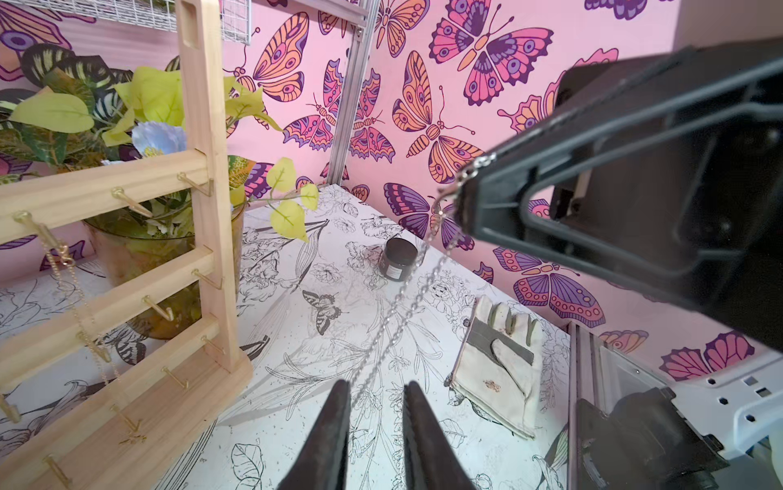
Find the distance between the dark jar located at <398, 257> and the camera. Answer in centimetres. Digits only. 55.9
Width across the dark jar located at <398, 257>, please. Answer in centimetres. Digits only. 6.5
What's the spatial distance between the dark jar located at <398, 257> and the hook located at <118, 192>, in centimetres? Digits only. 44.3
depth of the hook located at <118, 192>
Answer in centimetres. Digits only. 16.7
